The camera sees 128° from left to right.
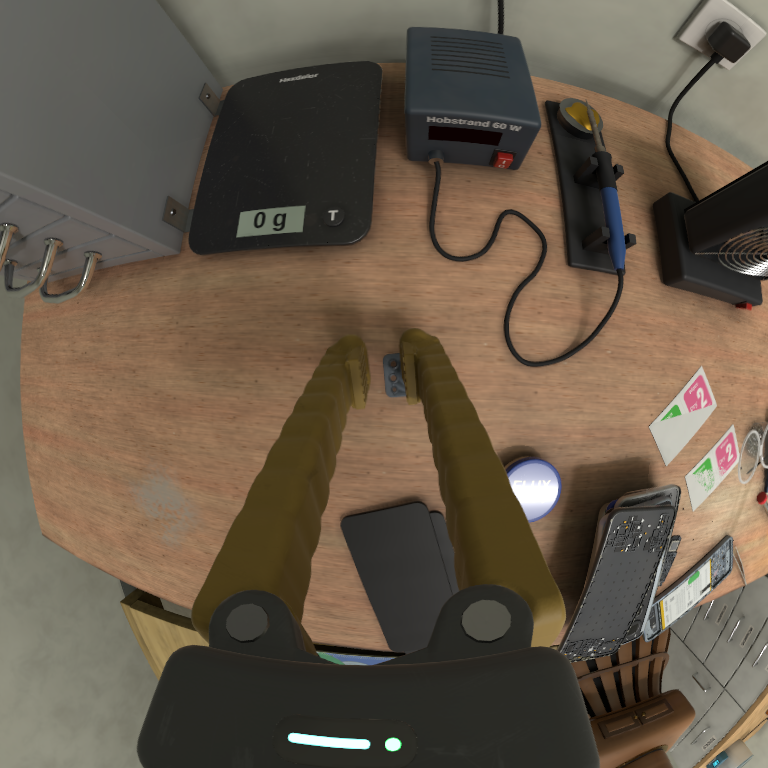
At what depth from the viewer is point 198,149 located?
0.863 feet

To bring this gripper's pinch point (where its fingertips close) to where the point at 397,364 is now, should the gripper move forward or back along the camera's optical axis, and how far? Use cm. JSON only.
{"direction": "forward", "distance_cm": 3.2}

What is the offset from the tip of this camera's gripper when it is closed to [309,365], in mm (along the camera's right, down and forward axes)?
(-61, 0, 40)

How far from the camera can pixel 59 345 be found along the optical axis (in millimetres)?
299

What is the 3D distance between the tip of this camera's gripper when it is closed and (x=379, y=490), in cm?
11.0

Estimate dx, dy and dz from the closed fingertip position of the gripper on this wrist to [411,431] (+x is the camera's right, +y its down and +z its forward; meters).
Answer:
(0.021, 0.052, 0.036)

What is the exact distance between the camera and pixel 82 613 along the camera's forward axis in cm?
77.4

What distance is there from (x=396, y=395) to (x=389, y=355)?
32 mm

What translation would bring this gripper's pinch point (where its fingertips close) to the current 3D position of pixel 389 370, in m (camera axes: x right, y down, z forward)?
(0.004, 0.004, 0.033)

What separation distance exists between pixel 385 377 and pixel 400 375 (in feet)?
0.039

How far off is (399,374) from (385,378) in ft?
0.037

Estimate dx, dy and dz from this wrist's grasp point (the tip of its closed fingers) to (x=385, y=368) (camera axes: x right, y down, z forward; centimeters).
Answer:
(0.1, 0.2, 3.3)

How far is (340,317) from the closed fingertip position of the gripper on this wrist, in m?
0.063

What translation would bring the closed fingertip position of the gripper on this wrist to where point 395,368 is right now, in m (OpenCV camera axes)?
(0.009, 0.002, 0.033)

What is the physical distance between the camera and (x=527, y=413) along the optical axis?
261 mm

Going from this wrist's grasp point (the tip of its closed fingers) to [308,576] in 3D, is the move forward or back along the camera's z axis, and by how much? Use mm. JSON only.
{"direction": "back", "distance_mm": 143}

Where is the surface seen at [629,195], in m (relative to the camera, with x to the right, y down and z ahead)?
(0.242, -0.185, 0.241)

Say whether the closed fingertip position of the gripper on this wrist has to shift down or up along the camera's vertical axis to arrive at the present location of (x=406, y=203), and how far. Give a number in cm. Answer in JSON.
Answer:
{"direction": "up", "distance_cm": 13.7}

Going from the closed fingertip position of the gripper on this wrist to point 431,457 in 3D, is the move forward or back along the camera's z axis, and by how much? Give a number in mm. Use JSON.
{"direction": "forward", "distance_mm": 35}

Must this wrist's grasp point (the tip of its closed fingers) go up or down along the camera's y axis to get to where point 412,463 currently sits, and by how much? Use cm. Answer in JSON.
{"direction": "down", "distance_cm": 7.8}
